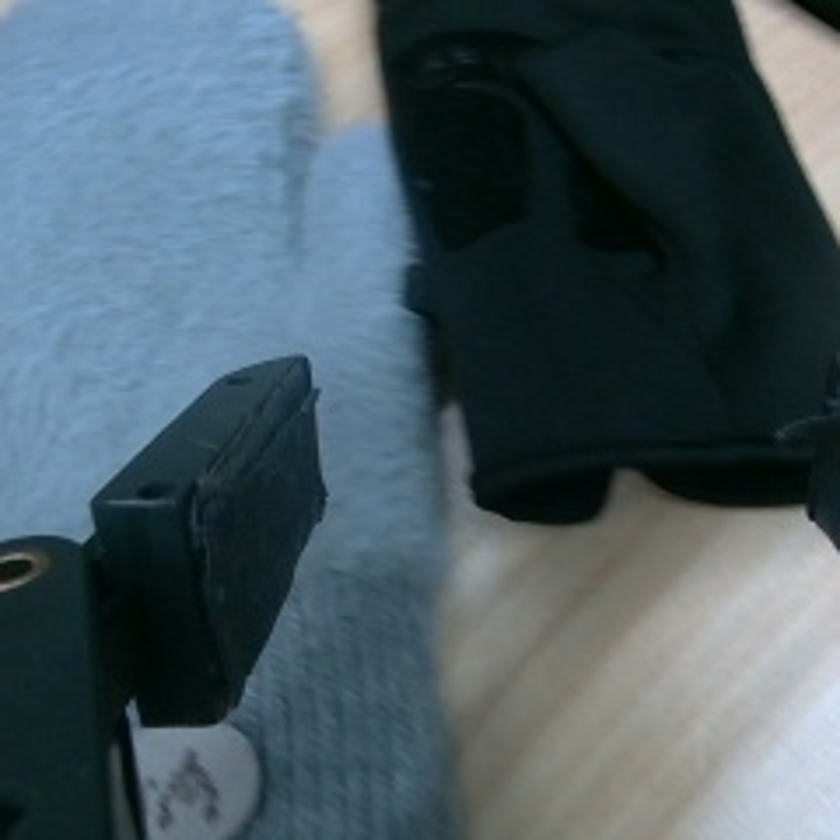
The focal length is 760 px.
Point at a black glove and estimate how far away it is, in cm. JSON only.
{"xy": [635, 292], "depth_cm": 15.1}
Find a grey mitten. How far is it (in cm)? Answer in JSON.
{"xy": [166, 246], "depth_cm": 16.8}
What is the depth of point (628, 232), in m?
0.160
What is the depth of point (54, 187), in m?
0.174
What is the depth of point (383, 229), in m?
0.164
